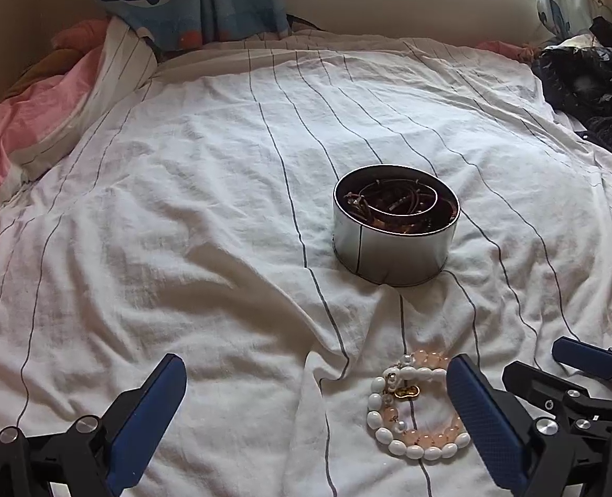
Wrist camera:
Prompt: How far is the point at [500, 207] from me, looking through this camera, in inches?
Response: 10.7 inches or so.

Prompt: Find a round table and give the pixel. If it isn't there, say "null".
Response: null

